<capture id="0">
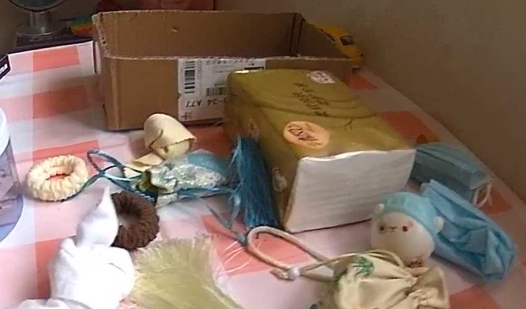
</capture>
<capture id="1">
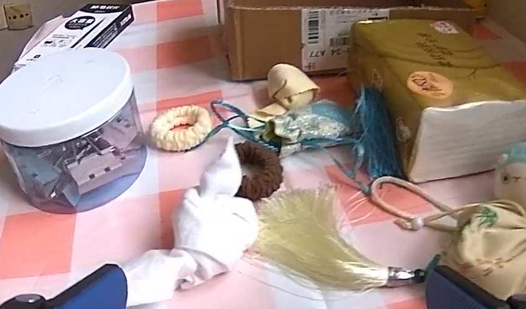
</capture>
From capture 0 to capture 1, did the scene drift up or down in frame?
up
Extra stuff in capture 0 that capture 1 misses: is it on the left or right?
right
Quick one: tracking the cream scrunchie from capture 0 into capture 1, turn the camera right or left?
right
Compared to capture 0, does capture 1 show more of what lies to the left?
yes
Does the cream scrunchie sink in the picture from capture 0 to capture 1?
no
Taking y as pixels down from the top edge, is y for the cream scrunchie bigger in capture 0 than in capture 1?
yes
